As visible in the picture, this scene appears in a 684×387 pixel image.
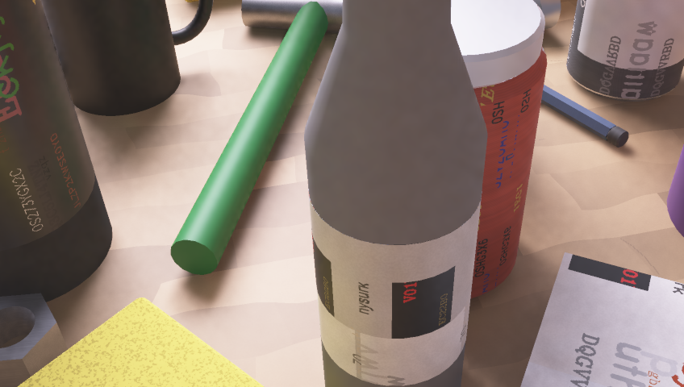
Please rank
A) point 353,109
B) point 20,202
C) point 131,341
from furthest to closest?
point 20,202 → point 131,341 → point 353,109

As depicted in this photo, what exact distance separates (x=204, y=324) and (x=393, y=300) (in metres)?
0.141

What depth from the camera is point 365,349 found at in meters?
0.282

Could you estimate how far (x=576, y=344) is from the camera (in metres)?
0.316

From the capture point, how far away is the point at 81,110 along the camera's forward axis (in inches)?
20.39

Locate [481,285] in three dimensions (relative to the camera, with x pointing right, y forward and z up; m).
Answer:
(0.066, 0.367, -0.044)

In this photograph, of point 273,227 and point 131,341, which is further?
point 273,227

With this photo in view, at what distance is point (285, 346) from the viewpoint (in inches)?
14.16

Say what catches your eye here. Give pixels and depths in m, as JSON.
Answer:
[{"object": "pencil", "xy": [585, 117], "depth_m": 0.475}]

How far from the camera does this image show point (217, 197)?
404 mm

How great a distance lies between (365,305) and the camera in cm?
26.7

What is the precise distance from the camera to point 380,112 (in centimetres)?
22.2

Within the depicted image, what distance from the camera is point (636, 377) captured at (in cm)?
30.3

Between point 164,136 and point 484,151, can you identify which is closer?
point 484,151

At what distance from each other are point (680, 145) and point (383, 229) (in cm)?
29.8

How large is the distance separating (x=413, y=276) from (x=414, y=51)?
78mm

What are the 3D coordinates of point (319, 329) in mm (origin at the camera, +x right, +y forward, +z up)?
(-11, 367, -65)
